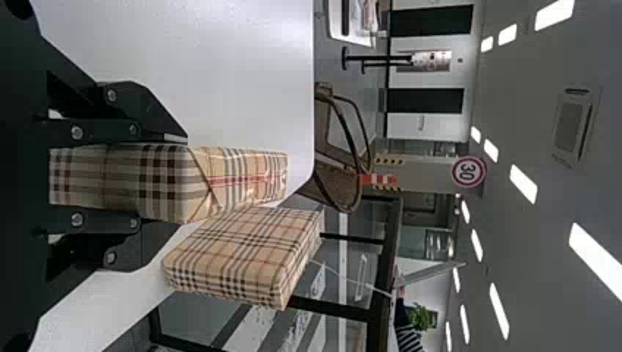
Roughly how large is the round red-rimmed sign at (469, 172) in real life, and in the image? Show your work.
Real span ≈ 42.9 cm
Edges: (469, 157), (469, 187)
Span in pixels = 187 - 157 = 30 px
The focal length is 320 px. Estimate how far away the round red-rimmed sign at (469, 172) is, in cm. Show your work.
Distance = focal length × real span / span in pixels = 320 × 42.9 / 30 = 457.6 cm
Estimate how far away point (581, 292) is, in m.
3.203
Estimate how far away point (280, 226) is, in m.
0.287
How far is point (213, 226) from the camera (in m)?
0.292
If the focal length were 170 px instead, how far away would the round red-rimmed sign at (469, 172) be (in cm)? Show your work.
Distance = focal length × real span / span in pixels = 170 × 42.9 / 30 = 243.1 cm
